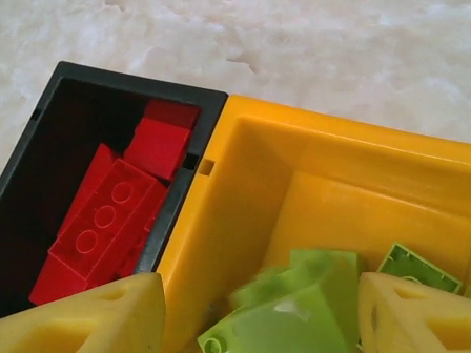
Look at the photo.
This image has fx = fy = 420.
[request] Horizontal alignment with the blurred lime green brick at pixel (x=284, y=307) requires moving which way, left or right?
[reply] right
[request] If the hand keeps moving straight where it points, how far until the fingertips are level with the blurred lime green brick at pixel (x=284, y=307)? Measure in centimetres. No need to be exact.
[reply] 5cm
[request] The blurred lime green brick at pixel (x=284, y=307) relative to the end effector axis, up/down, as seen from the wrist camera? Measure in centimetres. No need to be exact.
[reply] 6cm down
